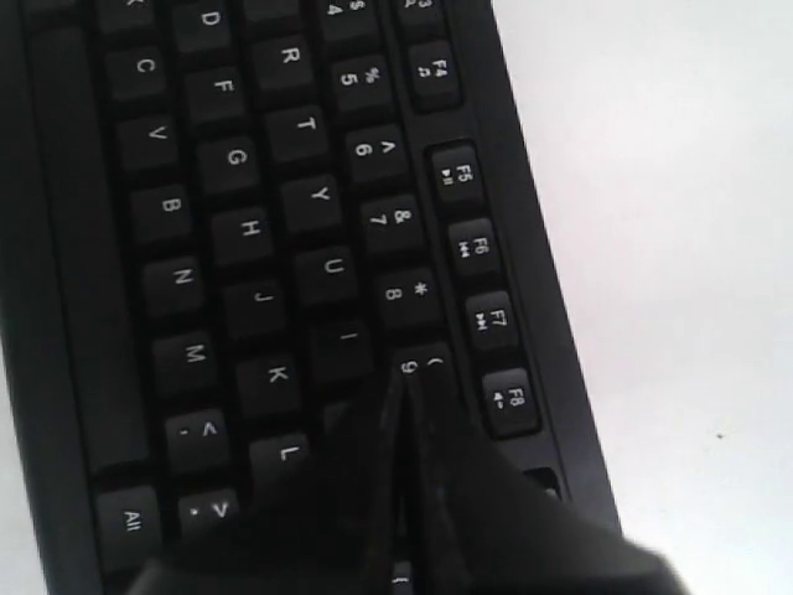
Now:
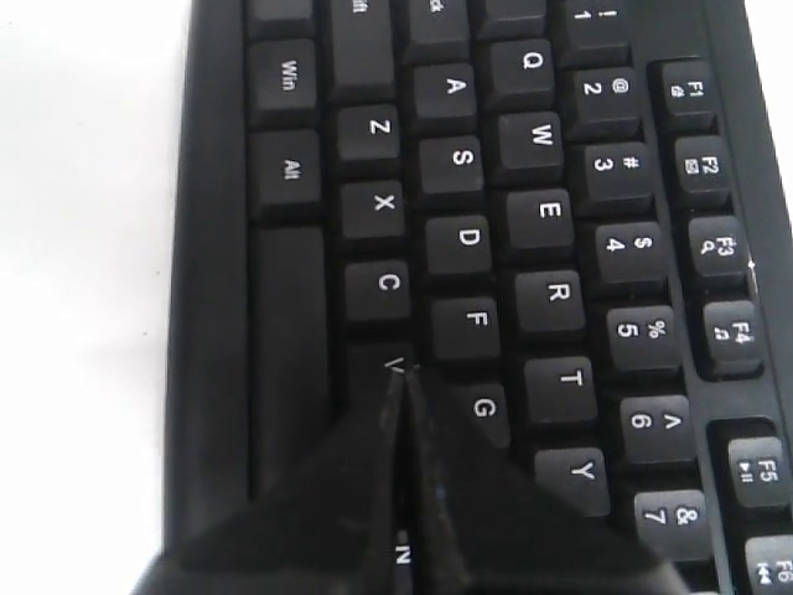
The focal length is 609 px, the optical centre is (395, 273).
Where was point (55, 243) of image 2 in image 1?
out of view
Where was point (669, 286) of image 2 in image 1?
[387, 40]
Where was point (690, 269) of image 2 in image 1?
[400, 21]
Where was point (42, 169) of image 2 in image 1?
out of view
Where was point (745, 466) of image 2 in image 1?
[448, 171]
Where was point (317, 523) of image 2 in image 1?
on the gripper
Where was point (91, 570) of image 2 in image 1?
out of view
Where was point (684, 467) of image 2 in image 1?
[403, 181]
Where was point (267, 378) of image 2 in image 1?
[53, 158]
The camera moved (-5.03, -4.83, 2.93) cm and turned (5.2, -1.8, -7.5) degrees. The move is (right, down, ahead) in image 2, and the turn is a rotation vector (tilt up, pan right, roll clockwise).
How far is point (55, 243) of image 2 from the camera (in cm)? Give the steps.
Match in image 1: out of view, so can't triangulate
Depth ≈ 15.7 cm
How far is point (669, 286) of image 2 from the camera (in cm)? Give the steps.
Match in image 1: (387, 40)
Lens distortion: small
Corrected for the turn = (387, 40) rotated by (-5.2, 1.8, 7.5) degrees = (432, 103)
Shift in x = 432 - 669 = -237 px
Pixels from centre = 432 - 395 = 37 px
Depth = (focal length * move right - pixels from centre * move ahead) / shift = (609 * (-5.03) - 37 * 2.93) / (-237) = (-3063.27 - 108.41) / (-237) = -3171.68 / (-237) = 13.4 cm
